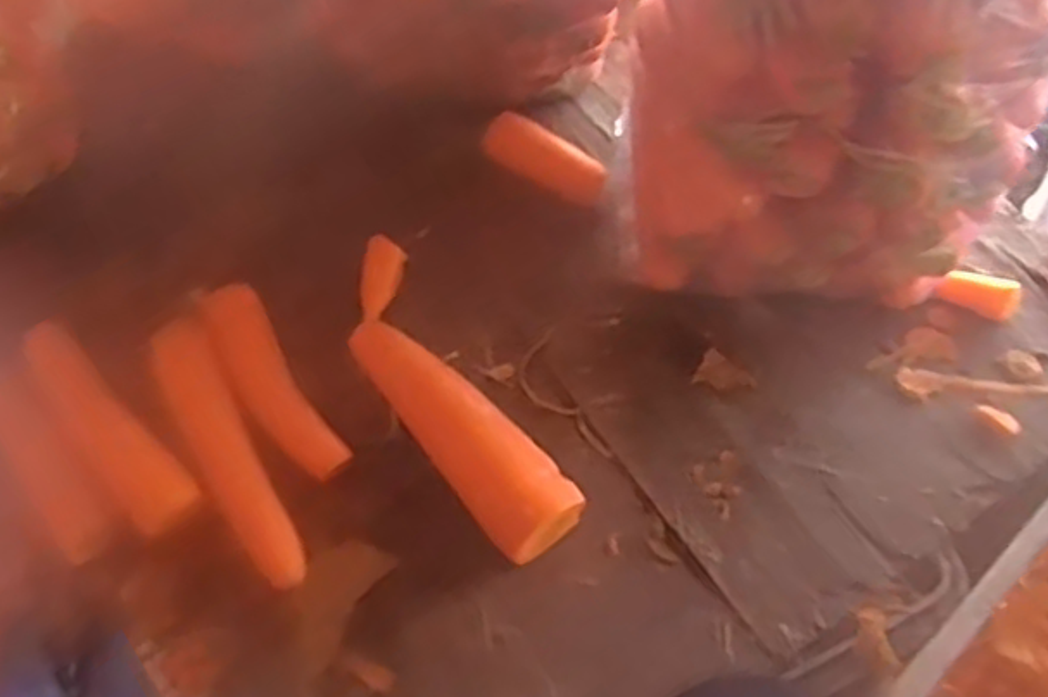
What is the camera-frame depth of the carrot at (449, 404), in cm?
65.3
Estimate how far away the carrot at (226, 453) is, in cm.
63.1
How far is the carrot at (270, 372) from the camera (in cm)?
66.0
